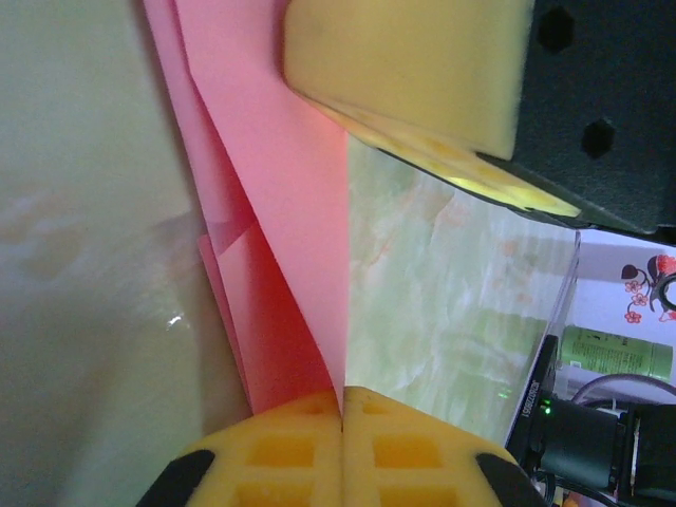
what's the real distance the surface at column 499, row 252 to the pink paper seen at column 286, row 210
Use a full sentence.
Measured in 3D, the distance from the surface at column 499, row 252 to the pink paper seen at column 286, row 210 is 17.8 cm.
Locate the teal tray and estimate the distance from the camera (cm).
I can't tell, because I don't see any teal tray.
